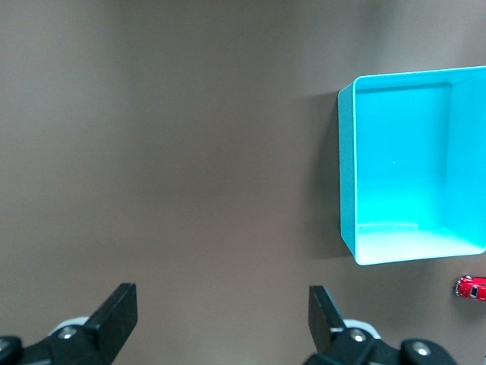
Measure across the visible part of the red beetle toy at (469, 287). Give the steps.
Physical size ≈ 4.7 cm
Edges: (469, 298), (471, 276)
Apparent size = √((471 - 469)² + (298 - 276)²) = 22 px
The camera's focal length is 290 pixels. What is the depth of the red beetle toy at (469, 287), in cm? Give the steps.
Distance from the camera = focal length · physical size / apparent size = 290 · 4.7 / 22 = 62.0 cm
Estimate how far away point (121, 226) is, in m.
0.592
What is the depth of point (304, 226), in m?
0.608
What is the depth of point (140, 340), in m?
0.649
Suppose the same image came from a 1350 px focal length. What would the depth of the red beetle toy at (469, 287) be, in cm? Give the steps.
Distance from the camera = focal length · physical size / apparent size = 1350 · 4.7 / 22 = 288.4 cm
